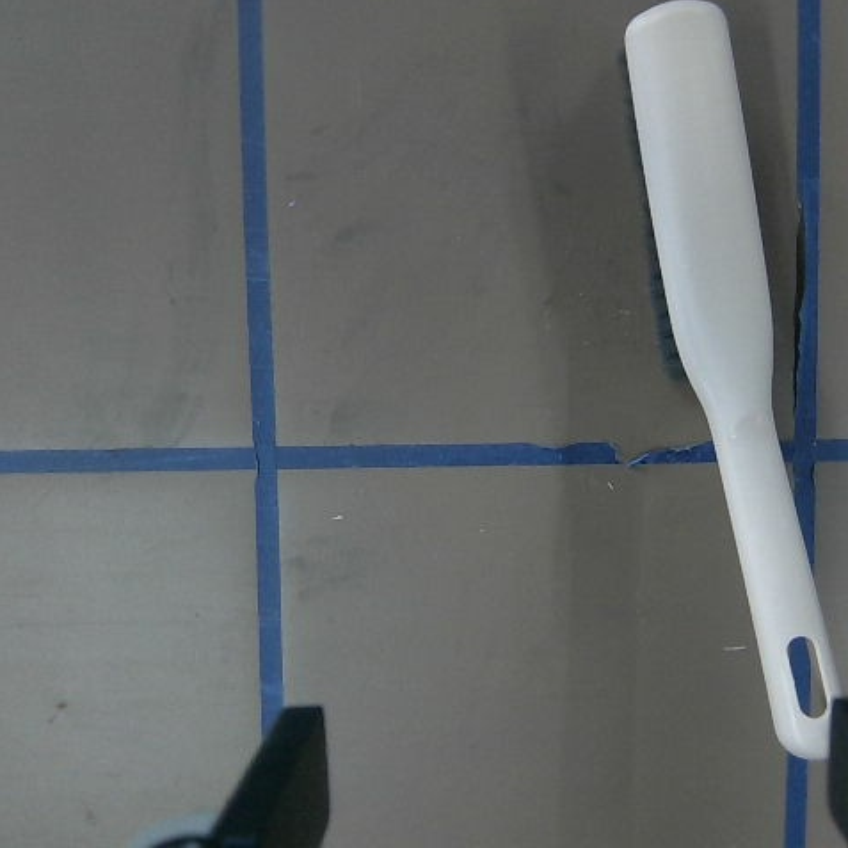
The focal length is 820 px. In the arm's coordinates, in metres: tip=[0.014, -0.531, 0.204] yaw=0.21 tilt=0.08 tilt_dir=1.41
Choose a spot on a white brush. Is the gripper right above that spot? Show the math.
White brush: pixel (680, 57)
Spot straight below the gripper: (527, 545)
Error right in the picture ≈ 0.057 m
Error up in the picture ≈ 0.188 m
Picture right, in the arm's axes = (cos(yaw), sin(yaw)) = (cos(0.21), sin(0.21)) = (0.978, 0.208)
Picture up, in the arm's axes = (-sin(yaw), cos(yaw)) = (-0.208, 0.978)
Move = error right × picture right + error up × picture up = 0.057 × (0.978, 0.208) + 0.188 × (-0.208, 0.978) = (0.017, 0.196) m
Goal = tip + move = (0.014, -0.531) + (0.017, 0.196) = (0.031, -0.335) m
Distance to move = √(0.017² + 0.196²) = 0.197 m
Lined up (within 0.02 m)? 0.197 ≥ 0.02, so no
